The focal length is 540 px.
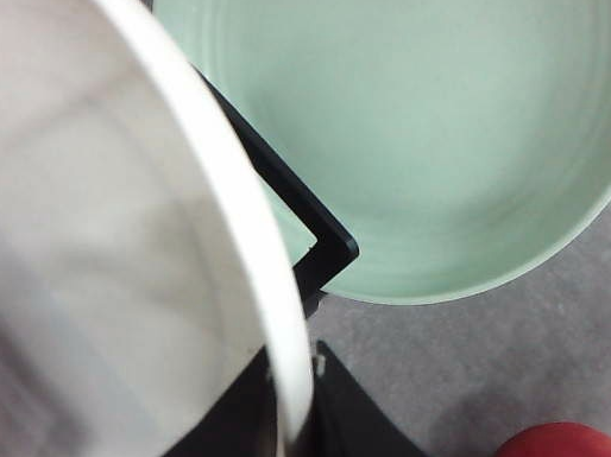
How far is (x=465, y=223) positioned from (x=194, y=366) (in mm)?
135

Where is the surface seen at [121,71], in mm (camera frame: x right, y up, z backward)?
(-43, 36, -125)

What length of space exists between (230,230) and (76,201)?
0.234 feet

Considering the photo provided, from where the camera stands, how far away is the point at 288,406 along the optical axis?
0.314 feet

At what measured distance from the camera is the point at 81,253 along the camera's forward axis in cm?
14.7

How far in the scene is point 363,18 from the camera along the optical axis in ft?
0.738

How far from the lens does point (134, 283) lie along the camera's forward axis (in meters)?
0.143

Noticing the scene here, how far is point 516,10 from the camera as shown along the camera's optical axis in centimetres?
19.6

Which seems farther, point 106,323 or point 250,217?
point 106,323

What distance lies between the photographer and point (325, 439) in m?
0.087

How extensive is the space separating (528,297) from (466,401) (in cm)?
7.3

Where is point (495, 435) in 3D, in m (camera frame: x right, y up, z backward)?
(0.097, -0.106, -0.280)

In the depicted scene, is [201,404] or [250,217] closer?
[250,217]

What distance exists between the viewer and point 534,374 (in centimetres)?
29.7

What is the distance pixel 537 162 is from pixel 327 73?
96mm

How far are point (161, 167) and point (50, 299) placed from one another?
0.191ft

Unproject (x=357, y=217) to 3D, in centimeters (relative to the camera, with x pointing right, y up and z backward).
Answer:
(2.4, 0.5, -25.1)

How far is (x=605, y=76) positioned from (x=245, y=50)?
149 millimetres

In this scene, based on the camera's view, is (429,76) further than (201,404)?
Yes

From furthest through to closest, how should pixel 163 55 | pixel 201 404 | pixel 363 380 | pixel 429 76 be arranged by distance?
pixel 363 380, pixel 429 76, pixel 201 404, pixel 163 55

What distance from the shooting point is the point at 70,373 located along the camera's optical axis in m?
0.159

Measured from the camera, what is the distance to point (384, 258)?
0.816 feet

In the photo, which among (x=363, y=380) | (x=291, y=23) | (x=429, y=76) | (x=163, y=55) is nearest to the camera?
(x=163, y=55)
